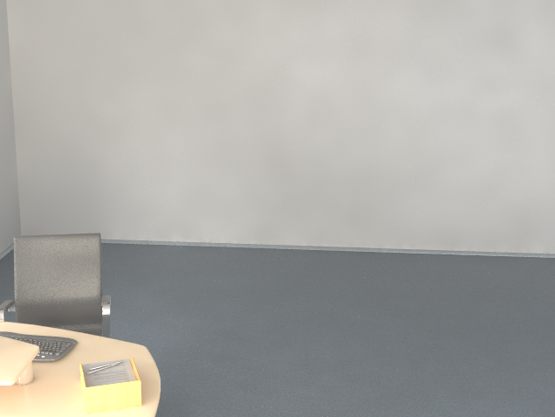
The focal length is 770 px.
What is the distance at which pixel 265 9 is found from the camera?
712 cm

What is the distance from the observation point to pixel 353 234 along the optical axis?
7.64 meters

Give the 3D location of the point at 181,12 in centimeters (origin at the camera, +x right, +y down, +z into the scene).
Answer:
(-90, -181, 716)

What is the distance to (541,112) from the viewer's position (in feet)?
23.8

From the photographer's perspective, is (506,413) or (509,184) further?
(509,184)

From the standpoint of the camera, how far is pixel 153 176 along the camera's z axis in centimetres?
758

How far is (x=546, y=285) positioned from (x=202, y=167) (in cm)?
336

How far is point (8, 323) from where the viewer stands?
4035 millimetres

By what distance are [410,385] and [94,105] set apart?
4.14 meters

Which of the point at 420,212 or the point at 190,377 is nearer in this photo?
the point at 190,377

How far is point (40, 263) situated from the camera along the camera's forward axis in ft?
14.5

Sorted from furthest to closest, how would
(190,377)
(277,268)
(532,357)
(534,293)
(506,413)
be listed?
(277,268)
(534,293)
(532,357)
(190,377)
(506,413)

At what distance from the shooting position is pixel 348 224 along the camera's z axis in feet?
25.0

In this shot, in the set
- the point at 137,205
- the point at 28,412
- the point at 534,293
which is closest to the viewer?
the point at 28,412

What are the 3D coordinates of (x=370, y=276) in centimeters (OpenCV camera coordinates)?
(83, 61, 696)

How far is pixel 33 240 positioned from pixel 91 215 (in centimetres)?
331

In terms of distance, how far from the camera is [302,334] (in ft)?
18.8

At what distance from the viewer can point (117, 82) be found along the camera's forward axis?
7.35 meters

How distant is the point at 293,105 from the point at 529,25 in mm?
2278

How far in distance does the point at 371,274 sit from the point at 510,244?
5.17ft

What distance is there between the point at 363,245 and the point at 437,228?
2.44 ft

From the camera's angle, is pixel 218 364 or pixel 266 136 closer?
pixel 218 364

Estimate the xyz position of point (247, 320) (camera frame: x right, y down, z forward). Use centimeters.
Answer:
(-23, 86, 596)
